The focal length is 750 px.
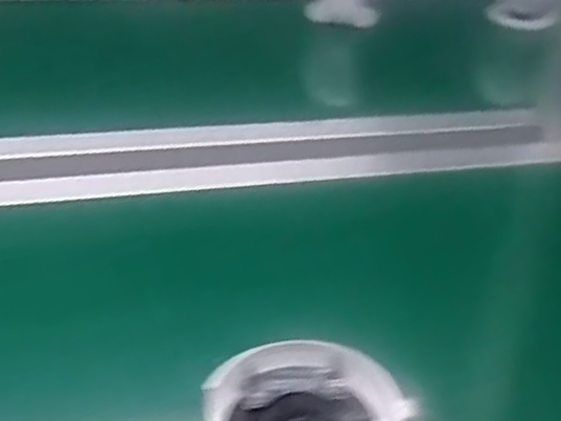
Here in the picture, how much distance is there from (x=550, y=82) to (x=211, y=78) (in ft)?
1.925

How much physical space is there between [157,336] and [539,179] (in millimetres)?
623

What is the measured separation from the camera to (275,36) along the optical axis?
115.9 cm

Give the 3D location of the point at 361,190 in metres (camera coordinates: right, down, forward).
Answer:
(0.113, -0.026, 1.029)

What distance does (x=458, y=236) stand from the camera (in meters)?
0.949

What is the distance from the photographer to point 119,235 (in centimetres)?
111.3

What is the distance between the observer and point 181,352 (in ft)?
3.797

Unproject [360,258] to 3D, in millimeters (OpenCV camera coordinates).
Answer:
(116, 70, 1068)

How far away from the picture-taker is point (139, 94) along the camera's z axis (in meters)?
1.293

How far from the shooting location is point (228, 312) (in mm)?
1153

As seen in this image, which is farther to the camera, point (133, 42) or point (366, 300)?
point (133, 42)

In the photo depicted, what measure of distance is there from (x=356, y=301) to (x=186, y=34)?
493 millimetres

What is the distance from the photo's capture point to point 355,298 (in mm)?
1089

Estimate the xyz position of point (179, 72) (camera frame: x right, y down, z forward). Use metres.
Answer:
(-0.155, -0.215, 1.260)

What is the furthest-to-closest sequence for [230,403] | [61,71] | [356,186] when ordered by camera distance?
[61,71] > [356,186] > [230,403]

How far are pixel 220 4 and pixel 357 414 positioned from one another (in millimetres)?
841

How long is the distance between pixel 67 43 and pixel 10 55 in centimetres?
8.9

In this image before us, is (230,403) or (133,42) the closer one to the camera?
(230,403)

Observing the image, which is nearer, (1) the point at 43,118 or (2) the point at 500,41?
(2) the point at 500,41

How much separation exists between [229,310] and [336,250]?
7.77 inches

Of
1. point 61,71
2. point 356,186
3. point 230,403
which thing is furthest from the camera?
point 61,71

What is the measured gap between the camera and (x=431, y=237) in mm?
983

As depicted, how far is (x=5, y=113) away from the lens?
1315 mm
